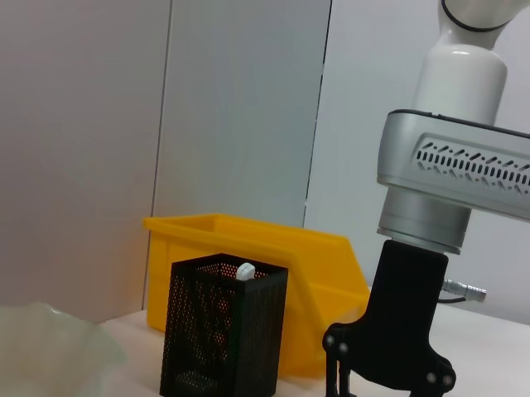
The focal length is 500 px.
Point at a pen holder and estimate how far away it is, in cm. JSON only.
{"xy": [225, 320], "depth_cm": 37.9}
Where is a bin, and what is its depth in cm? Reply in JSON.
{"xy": [328, 293], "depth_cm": 57.1}
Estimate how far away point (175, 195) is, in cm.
63.4
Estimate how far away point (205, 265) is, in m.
0.443
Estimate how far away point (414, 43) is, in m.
0.851
